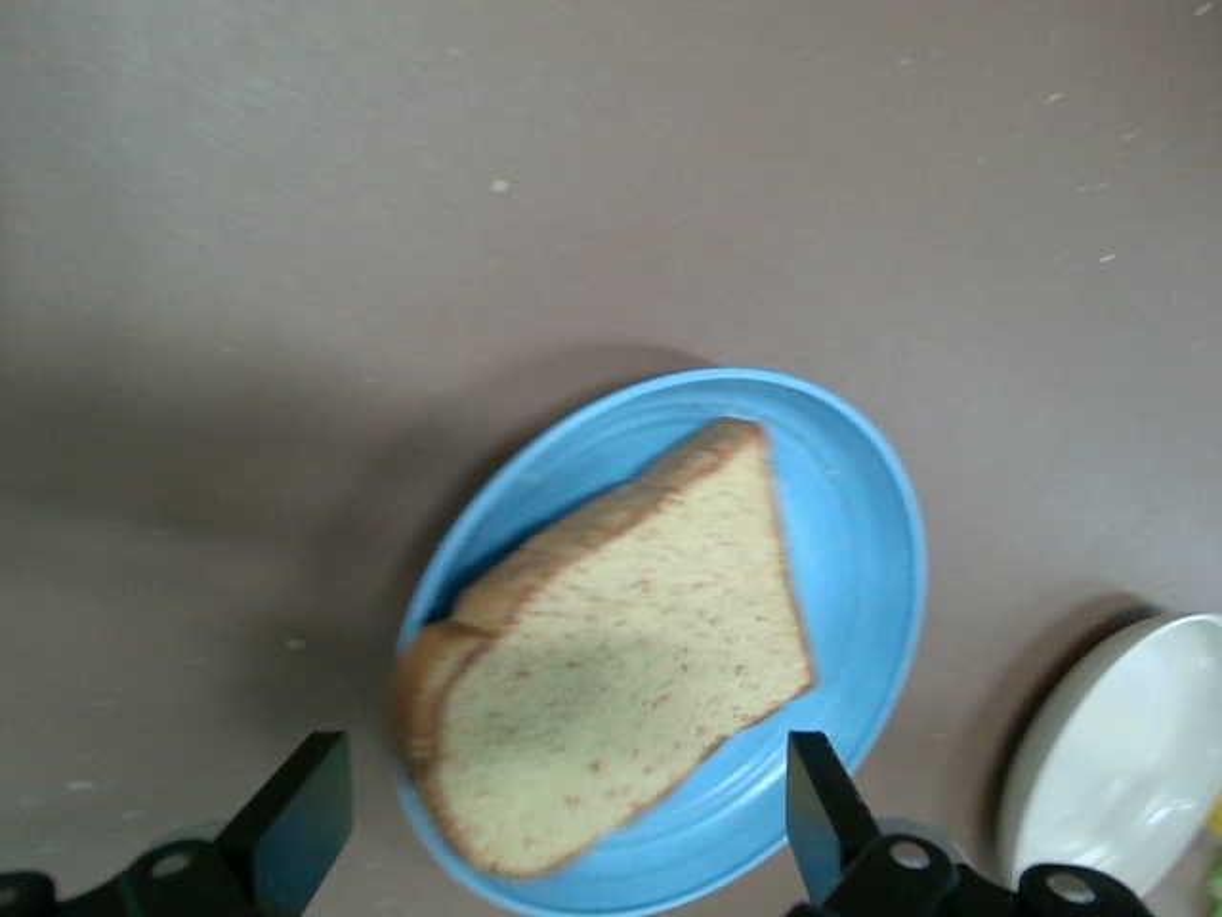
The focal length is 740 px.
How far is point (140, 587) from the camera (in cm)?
19.5
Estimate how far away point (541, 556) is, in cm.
21.1
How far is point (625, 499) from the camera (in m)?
0.224
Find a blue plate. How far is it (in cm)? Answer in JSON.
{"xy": [850, 514], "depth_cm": 27.7}
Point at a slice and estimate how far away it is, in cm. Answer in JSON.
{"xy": [634, 635], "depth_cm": 22.3}
